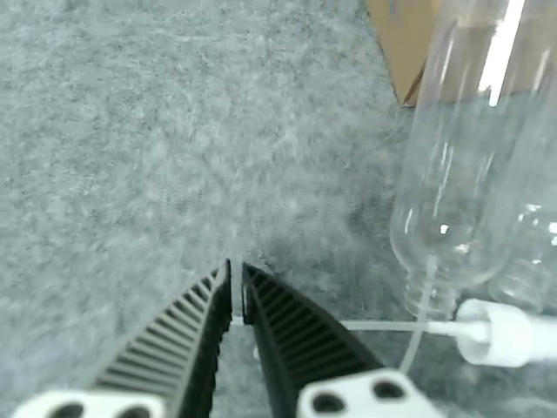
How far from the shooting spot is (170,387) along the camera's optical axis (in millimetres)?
78

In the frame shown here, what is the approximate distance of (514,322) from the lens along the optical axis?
129mm

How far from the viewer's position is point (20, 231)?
159 mm

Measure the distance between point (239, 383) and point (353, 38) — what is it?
0.15 m

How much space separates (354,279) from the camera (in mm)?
149

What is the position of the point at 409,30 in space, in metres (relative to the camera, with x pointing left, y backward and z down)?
(-0.052, -0.155, -0.071)

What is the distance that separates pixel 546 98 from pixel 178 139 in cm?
15.2

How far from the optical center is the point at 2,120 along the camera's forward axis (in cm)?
17.2

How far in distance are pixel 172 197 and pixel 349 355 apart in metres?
0.10

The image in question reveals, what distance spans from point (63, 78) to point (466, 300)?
0.627ft

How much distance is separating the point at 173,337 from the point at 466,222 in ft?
0.38

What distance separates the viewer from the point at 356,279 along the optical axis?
0.15 meters

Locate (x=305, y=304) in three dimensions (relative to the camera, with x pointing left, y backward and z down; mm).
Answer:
(-8, -108, 25)

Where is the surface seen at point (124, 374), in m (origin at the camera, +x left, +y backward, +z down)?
(0.031, -0.081, 0.033)

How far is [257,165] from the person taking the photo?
0.531ft

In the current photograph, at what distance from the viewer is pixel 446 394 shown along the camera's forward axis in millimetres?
138

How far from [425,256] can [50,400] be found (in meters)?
0.13

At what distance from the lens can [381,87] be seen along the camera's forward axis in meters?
0.17
